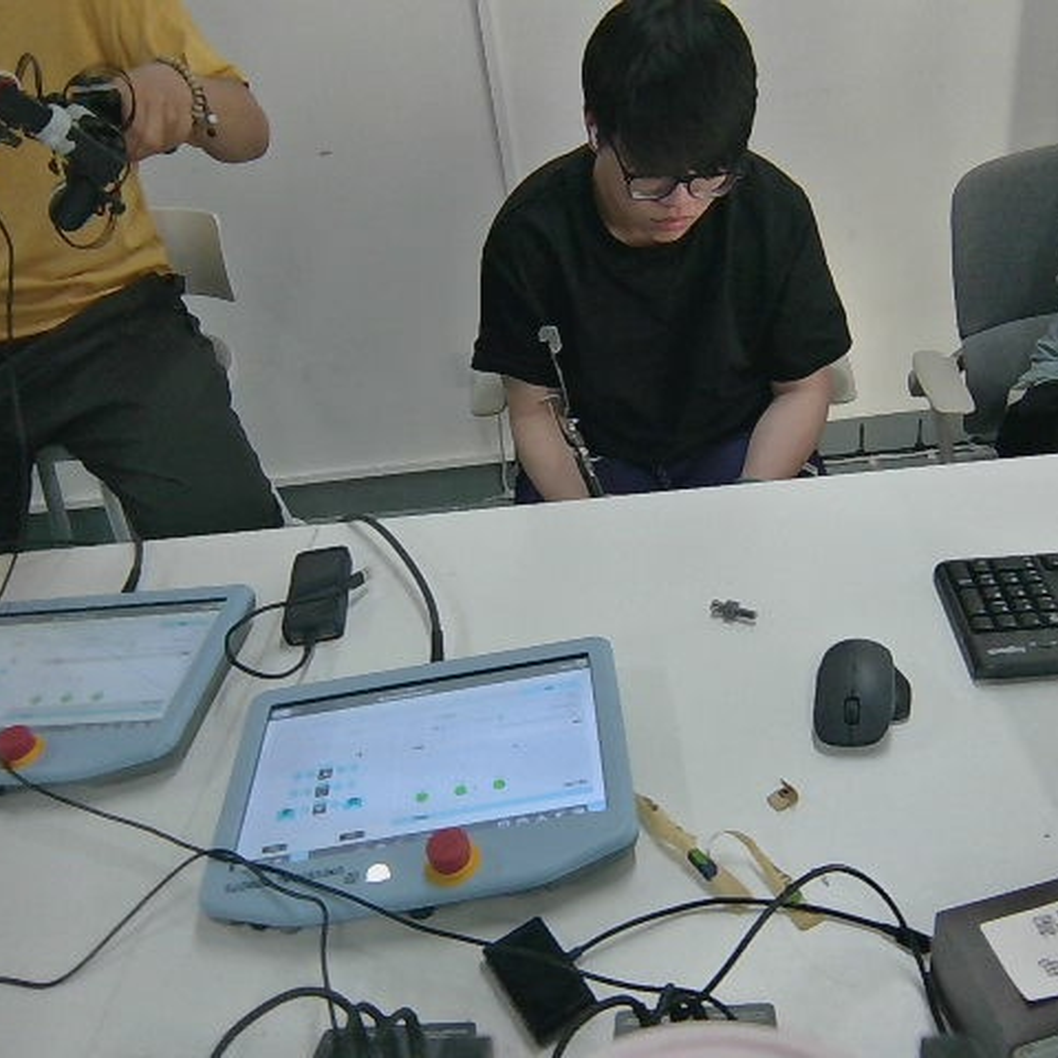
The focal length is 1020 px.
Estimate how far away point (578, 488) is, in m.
1.423
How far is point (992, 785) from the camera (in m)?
0.721
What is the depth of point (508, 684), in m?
0.744
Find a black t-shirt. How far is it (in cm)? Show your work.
Position in the image: (682, 331)
Endpoints: (481, 301), (845, 315)
Span in the image = sqrt((845 - 481)^2 + (315 - 301)^2) = 364 px
Real span ≈ 48.9 cm
Depth = focal length * real span / span in the image = 1020 * 48.9 / 364 = 137.0 cm
